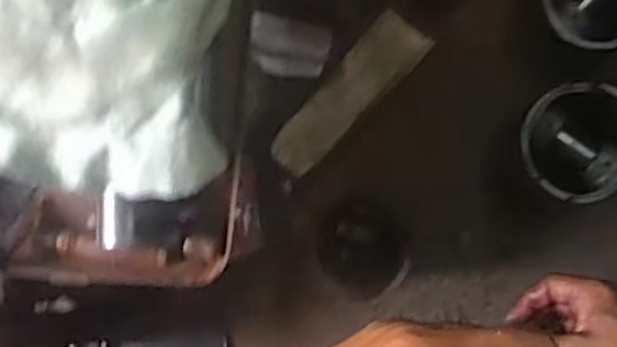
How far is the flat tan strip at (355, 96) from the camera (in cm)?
63.5
